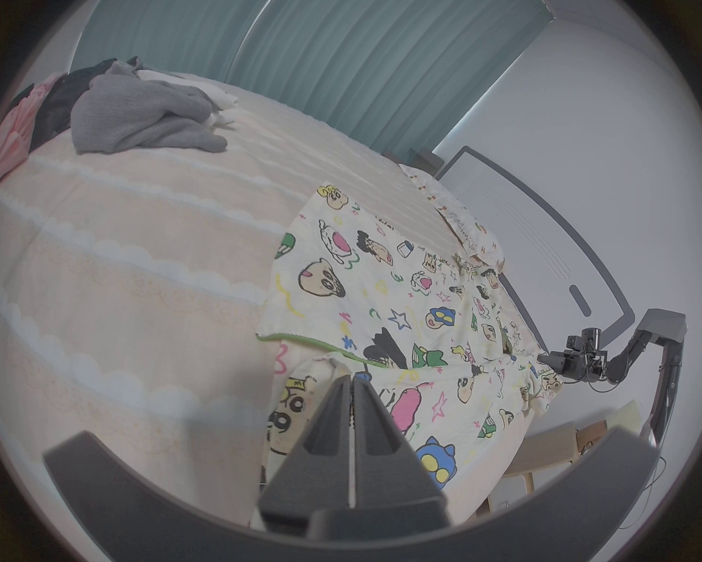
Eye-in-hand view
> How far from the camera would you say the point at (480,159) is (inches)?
40.7 in
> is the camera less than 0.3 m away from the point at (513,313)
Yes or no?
No
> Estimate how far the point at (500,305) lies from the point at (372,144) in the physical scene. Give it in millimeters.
1515 mm
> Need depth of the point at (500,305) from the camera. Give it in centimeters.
40.2 cm
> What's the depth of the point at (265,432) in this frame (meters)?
0.079 m
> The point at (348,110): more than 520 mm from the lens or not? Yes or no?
Yes
